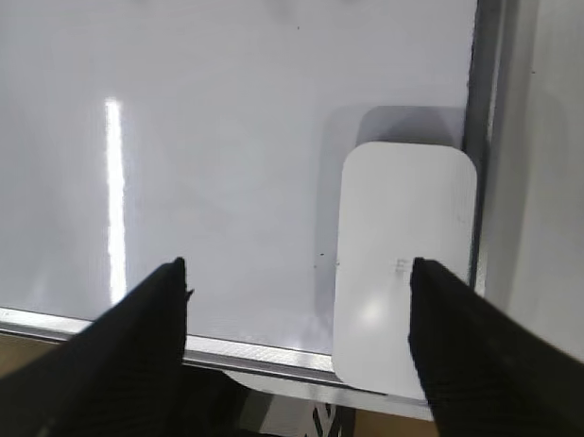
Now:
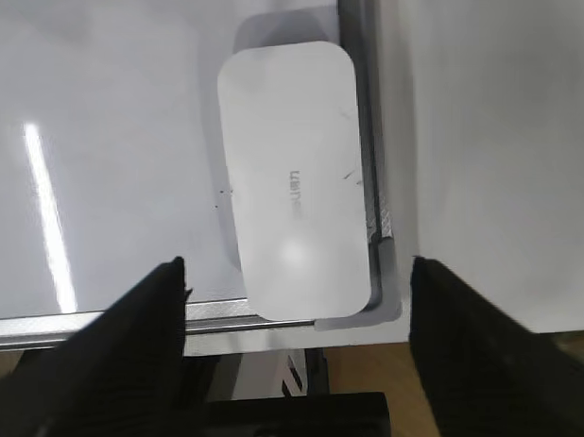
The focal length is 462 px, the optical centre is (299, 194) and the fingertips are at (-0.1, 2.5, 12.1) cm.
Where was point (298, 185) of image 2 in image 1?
[402, 273]
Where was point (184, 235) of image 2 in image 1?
[280, 286]
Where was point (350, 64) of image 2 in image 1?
[472, 175]
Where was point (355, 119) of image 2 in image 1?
[470, 225]
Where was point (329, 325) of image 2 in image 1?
[403, 400]
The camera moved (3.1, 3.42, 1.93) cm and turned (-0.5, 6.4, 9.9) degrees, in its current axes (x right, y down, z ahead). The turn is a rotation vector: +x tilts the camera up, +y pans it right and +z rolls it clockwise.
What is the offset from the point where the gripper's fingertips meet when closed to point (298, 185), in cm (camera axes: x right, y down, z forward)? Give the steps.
Match in image 1: (402, 273)
Lens distortion: small
With the camera's turn undone = (402, 273) rotated by (0.5, -6.4, -9.9) degrees = (360, 253)
Shift in y = 253 − 185 = 68 px
Pixels from centre = 253 − 194 = 59 px
Depth = (focal length × move down − pixels from centre × move ahead) / shift = (462 × 3.42 − 59 × 1.93) / 68 = (1580.04 − 113.87) / 68 = 1466.17 / 68 = 21.6 cm
Right of the camera = (x − centre x) × depth / focal length = (298 − 299) × 21.6 / 462 = 0.0 cm
Down from the camera = (y − centre y) × depth / focal length = (185 − 194) × 21.6 / 462 = -0.4 cm
From the fingertips = (right, down, depth) − fingertips = (0.0, -0.4, 21.6) − (-0.1, 2.5, 12.1) = (0.1, -2.9, 9.5) cm
Between the fingers? no
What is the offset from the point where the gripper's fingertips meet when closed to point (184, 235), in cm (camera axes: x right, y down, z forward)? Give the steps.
Match in image 1: (280, 286)
Lens distortion: small
With the camera's turn undone = (280, 286) rotated by (0.5, -6.4, -9.9) degrees = (244, 289)
Shift in x = 244 − 184 = 60 px
Pixels from centre = 244 − 299 = -55 px
Depth = (focal length × move right − pixels from centre × move ahead) / shift = (462 × 3.1 − (-55) × 1.93) / 60 = (1432.2 − (-106.15)) / 60 = 1538.35 / 60 = 25.6 cm
Right of the camera = (x − centre x) × depth / focal length = (184 − 299) × 25.6 / 462 = -6.4 cm
Down from the camera = (y − centre y) × depth / focal length = (235 − 194) × 25.6 / 462 = 2.3 cm
From the fingertips = (right, down, depth) − fingertips = (-6.4, 2.3, 25.6) − (-0.1, 2.5, 12.1) = (-6.3, -0.2, 13.5) cm
Between the fingers? no
